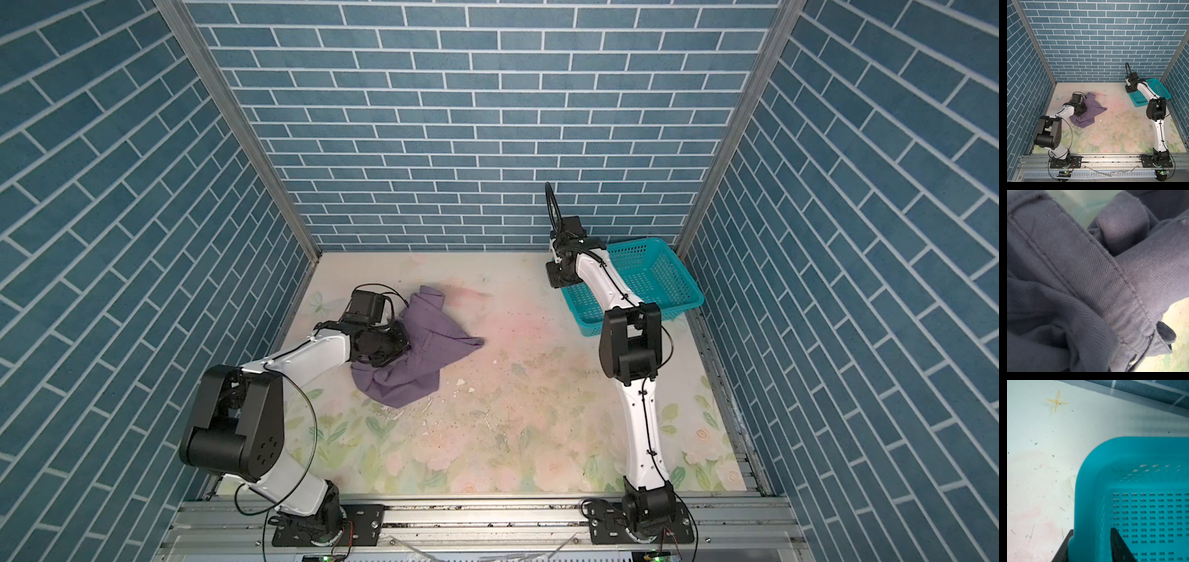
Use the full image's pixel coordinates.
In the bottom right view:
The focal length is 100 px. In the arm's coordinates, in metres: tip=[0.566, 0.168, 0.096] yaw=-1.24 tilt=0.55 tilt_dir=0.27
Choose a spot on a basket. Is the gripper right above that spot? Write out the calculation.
Basket: pixel (1148, 446)
Spot straight below the gripper: (1088, 510)
Offset right in the image ≈ 0.039 m
Offset up in the image ≈ 0.067 m
Image right, in the arm's axes = (cos(yaw), sin(yaw)) = (cos(-1.24), sin(-1.24)) = (0.325, -0.946)
Image up, in the arm's axes = (-sin(yaw), cos(yaw)) = (0.946, 0.325)
Move = offset right · image right + offset up · image up = 0.039 · (0.325, -0.946) + 0.067 · (0.946, 0.325) = (0.076, -0.015) m
Goal = tip + move = (0.566, 0.168) + (0.076, -0.015) = (0.642, 0.153) m
Length of the move = √(0.076² + (-0.015)²) = 0.077 m
Lined up (within 0.02 m)? 0.077 ≥ 0.02, so no
